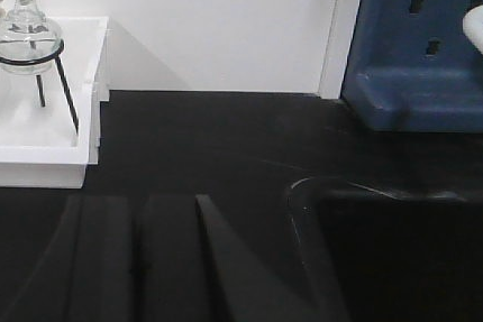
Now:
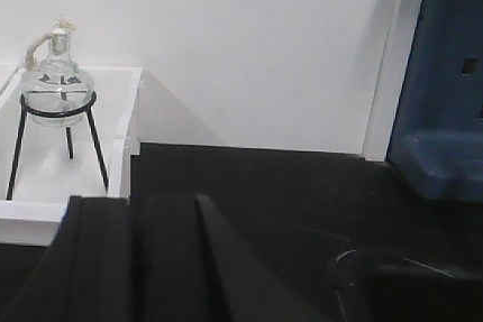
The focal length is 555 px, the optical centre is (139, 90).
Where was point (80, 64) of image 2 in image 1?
[47, 14]
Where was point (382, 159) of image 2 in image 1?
[336, 97]
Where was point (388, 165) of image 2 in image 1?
[341, 102]
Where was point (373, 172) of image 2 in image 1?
[328, 109]
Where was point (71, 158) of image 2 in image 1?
[43, 105]
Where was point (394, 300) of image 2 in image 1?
[342, 220]
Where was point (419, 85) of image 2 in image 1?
[370, 25]
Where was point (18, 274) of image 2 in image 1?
out of view
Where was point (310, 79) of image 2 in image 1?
[269, 22]
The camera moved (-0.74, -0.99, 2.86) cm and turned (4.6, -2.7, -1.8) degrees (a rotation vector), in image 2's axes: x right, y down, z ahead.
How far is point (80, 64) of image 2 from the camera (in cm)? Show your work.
Match in image 1: (47, 14)
Lens distortion: small
With the camera's turn undone = (47, 14) rotated by (-4.6, 2.7, 1.8) degrees = (76, 57)
Shift in y = 57 - 64 = -7 px, too small to triangulate
Estimated depth ≈ 72.3 cm
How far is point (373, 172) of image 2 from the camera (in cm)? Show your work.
Match in image 1: (328, 109)
Lens distortion: small
With the camera's turn undone = (328, 109) rotated by (-4.6, 2.7, 1.8) degrees = (358, 161)
Shift in x = 358 - 373 = -15 px
Pixels from centre = 358 - 139 = 219 px
Depth = (focal length × move right - pixels from centre × move ahead) / shift = (555 × (-0.74) - 219 × 2.86) / (-15) = (-410.7 - 626.34) / (-15) = -1037.04 / (-15) = 69.1 cm
